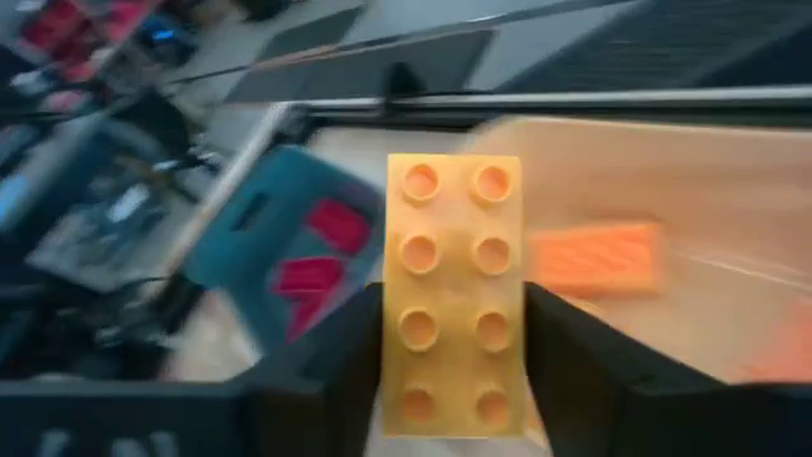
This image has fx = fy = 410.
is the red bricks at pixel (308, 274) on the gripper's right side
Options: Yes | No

No

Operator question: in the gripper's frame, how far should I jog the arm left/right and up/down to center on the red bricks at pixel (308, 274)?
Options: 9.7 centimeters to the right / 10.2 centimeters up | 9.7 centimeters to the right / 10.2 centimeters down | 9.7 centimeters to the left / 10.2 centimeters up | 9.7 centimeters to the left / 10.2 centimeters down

9.7 centimeters to the left / 10.2 centimeters down

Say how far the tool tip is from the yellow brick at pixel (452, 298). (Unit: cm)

1.7 centimeters

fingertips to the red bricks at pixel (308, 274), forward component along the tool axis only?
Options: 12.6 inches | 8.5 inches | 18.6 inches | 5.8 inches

8.5 inches

